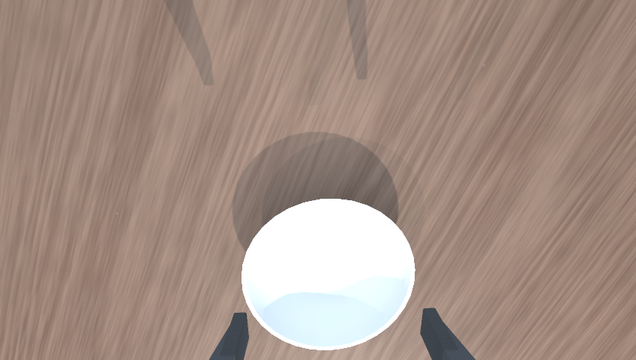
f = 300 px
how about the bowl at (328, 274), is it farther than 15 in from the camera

no

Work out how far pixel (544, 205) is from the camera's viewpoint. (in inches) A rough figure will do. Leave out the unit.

8

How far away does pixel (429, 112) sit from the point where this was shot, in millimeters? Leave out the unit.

191

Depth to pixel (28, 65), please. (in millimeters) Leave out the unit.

173

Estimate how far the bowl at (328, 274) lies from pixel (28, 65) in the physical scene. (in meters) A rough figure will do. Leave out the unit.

0.23

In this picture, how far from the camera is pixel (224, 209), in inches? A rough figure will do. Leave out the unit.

8

